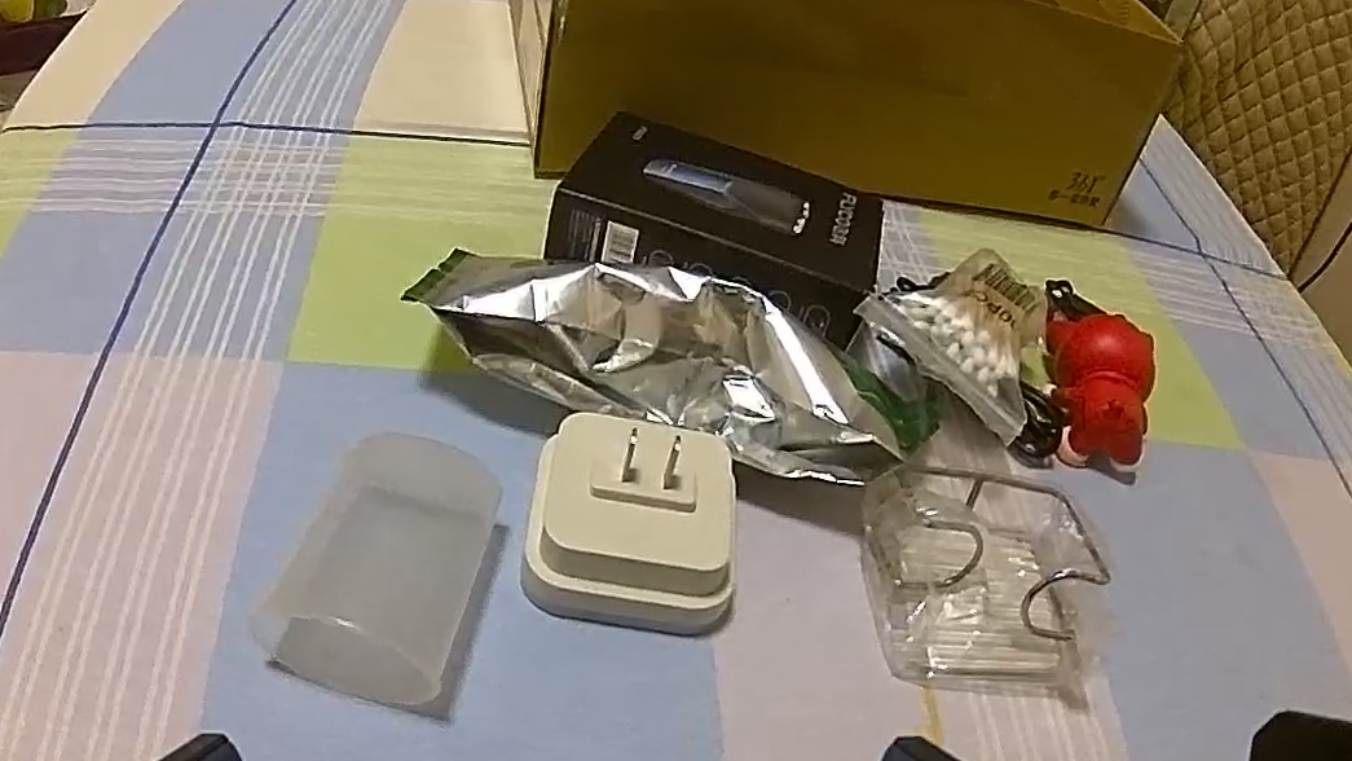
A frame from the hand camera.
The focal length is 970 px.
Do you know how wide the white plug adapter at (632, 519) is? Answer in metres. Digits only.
0.061
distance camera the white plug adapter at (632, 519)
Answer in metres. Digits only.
0.281
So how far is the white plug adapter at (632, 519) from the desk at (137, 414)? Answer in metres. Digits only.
0.180
